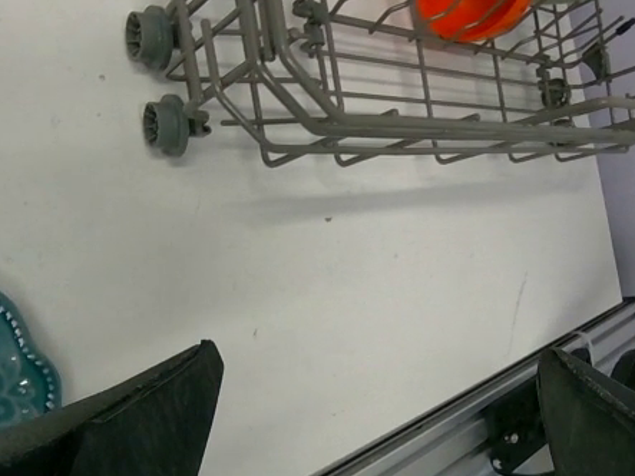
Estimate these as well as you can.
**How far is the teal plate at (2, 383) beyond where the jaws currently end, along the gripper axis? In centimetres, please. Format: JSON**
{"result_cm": 5.2}

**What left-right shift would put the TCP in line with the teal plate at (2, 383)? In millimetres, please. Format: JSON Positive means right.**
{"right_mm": -187}

